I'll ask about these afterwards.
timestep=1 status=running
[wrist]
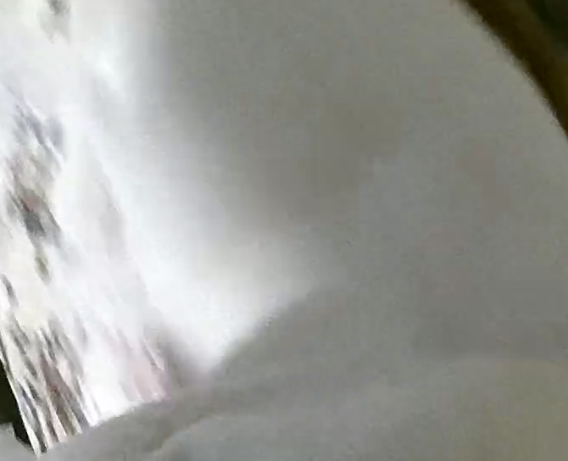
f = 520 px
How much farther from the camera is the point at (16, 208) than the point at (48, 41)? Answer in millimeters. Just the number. 156
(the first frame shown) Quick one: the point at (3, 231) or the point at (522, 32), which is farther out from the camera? point at (3, 231)
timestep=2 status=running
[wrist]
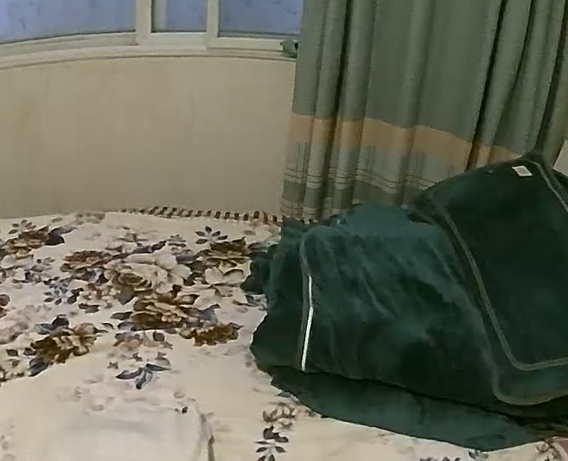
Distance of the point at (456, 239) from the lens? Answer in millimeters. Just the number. 1102
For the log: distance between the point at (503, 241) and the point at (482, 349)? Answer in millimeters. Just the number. 263
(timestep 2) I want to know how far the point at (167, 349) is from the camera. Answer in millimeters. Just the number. 1061
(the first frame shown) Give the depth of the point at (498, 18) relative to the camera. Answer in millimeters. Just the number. 172
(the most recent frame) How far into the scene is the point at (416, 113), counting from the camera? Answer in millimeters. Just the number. 1606
